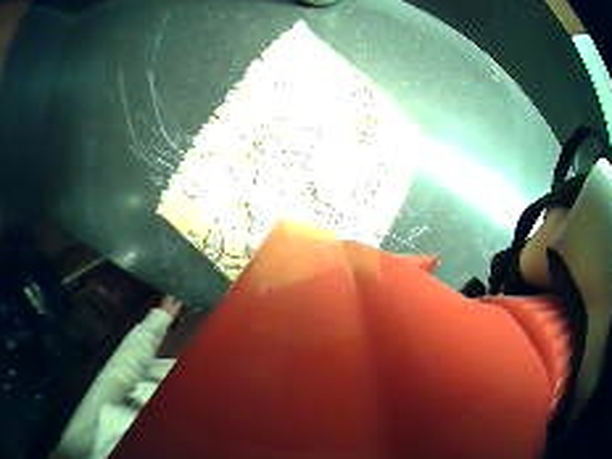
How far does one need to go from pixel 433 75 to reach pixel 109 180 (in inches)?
22.45

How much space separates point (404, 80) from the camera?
0.216 meters

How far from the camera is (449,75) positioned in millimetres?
206

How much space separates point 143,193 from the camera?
28.5cm

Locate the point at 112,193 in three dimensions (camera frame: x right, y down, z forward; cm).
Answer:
(-37.0, -6.3, 28.4)

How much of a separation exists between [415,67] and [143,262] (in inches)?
22.75

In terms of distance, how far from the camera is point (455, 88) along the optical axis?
0.213m

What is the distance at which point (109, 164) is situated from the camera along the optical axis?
0.262 m

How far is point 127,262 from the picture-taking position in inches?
13.43

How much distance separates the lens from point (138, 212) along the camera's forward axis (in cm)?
29.8

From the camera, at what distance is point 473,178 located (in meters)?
0.261

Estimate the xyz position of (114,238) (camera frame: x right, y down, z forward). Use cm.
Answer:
(-40.1, 2.7, 32.1)

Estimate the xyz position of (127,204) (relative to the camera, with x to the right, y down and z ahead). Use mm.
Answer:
(-328, -42, 292)

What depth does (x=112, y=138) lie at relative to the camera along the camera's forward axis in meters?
0.243

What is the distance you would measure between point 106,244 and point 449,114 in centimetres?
68.3
